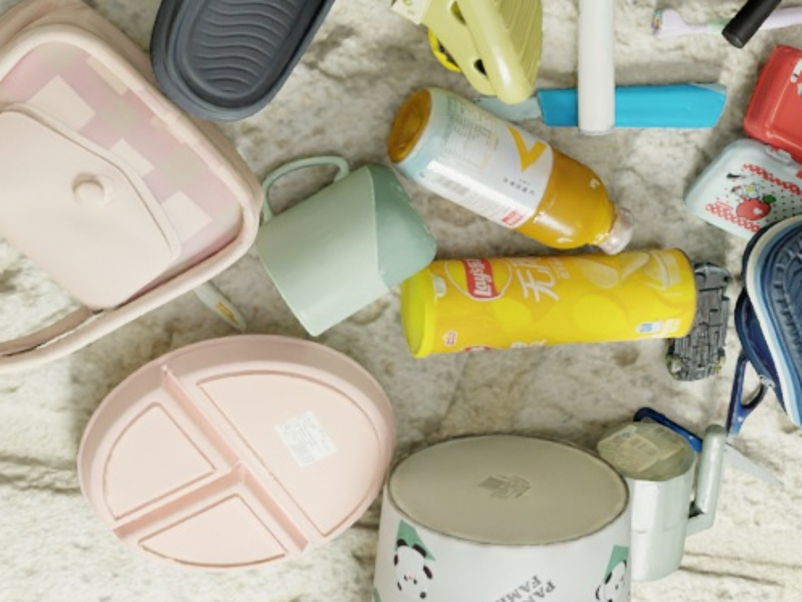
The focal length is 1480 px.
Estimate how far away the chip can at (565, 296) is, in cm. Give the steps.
Edge pixels: (400, 309), (696, 287)
Physical size parallel to the image plane ≈ 22.0 cm
Size in the image = sqrt((696 - 400)^2 + (309 - 287)^2) = 297 px
Distance from the camera = focal length * physical size / size in the image = 1480 * 22.0 / 297 = 109.6 cm
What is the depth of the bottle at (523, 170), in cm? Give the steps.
Edge pixels: (394, 116), (630, 234)
Physical size parallel to the image plane ≈ 18.7 cm
Size in the image = sqrt((630 - 394)^2 + (234 - 116)^2) = 264 px
Distance from the camera = focal length * physical size / size in the image = 1480 * 18.7 / 264 = 104.8 cm
